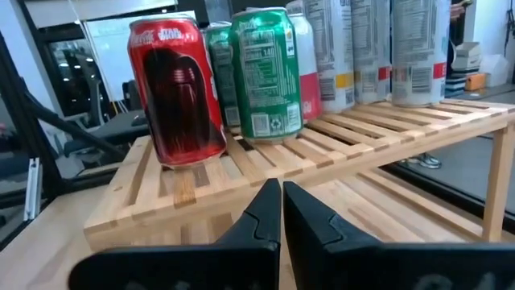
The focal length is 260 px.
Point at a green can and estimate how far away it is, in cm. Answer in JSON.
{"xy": [265, 64], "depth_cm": 23.2}
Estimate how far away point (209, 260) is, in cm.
3.5
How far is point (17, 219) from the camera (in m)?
0.576
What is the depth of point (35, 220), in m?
0.560
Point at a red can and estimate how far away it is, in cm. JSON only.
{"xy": [166, 47], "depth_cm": 19.4}
